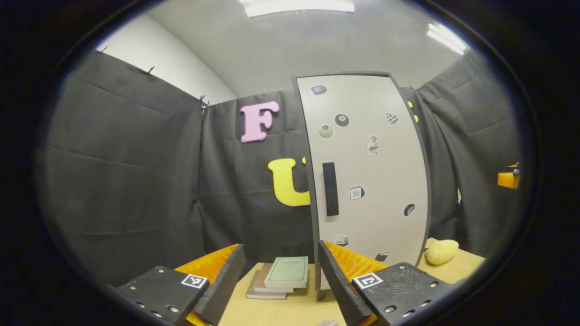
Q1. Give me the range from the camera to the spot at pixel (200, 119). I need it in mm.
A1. Looks like 1189 mm.

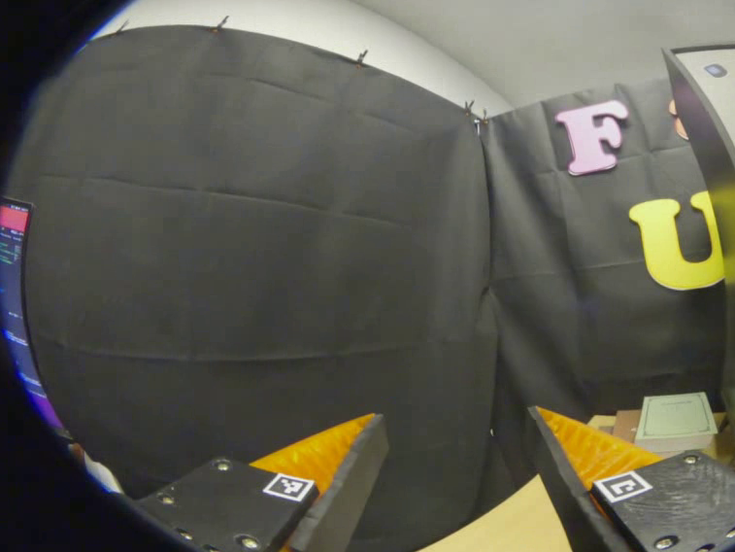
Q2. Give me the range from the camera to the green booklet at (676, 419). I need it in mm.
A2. Looks like 344 mm.

